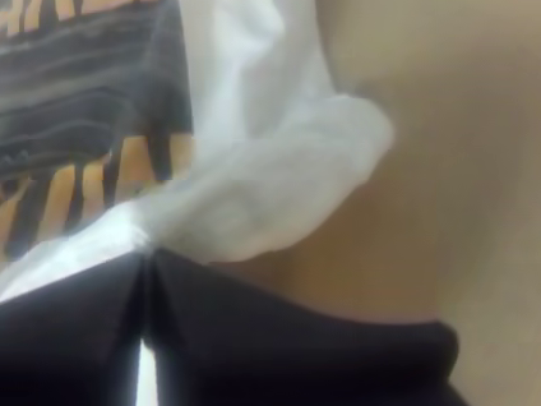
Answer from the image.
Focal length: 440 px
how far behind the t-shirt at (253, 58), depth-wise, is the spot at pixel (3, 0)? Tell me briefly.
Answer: 10.4 cm.
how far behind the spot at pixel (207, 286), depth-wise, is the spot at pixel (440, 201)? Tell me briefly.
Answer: 15.6 cm.
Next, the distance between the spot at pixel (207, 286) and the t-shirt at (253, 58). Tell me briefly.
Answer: Looks like 18.4 cm.
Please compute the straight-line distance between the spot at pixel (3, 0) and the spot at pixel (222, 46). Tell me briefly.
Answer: About 27.2 cm, straight-line.
